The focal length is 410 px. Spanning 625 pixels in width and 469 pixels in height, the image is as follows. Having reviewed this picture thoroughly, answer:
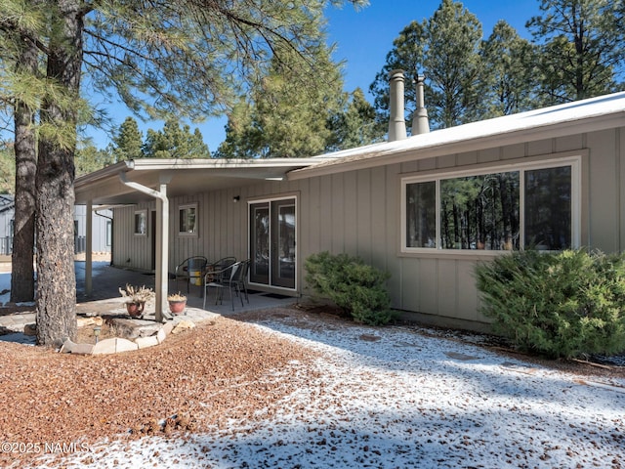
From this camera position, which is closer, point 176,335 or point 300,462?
point 300,462

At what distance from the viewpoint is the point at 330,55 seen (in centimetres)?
511

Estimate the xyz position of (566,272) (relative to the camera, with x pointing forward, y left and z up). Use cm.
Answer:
(359, -222, -33)

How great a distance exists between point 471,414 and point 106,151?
6.08m

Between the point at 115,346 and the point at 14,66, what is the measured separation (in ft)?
9.41

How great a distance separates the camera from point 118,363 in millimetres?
3756

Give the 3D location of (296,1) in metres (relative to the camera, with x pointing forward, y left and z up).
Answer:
(4.59, 0.18, 2.60)

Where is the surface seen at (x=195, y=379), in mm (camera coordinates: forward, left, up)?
(3330, 948, -1178)

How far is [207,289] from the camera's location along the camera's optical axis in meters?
8.49

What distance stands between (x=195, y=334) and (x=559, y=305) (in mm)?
3725

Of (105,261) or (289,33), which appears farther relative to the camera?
(105,261)

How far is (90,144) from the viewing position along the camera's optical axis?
15.2ft

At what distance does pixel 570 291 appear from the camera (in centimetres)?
359

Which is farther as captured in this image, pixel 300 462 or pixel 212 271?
pixel 212 271

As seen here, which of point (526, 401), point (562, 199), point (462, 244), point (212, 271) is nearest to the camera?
point (526, 401)

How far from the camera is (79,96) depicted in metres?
4.31

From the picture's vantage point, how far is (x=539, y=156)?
442 cm

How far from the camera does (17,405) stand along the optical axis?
2.86m

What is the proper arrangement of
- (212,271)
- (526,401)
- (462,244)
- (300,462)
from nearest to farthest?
(300,462), (526,401), (462,244), (212,271)

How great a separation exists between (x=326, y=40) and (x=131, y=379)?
4.24 m

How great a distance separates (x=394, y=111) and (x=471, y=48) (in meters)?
9.16

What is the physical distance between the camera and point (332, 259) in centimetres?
598

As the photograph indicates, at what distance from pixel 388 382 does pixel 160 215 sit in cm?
367
